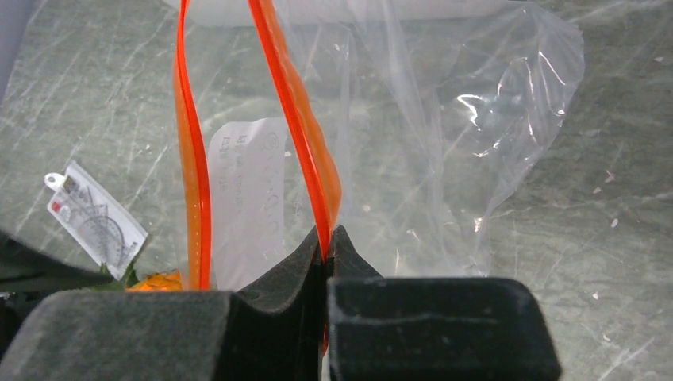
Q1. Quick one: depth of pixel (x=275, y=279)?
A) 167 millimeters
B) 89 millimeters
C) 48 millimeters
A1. B)

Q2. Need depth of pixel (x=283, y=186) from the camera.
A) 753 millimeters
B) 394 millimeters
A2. B)

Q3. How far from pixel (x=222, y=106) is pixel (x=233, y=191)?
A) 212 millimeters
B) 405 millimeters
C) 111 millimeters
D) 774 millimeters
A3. C)

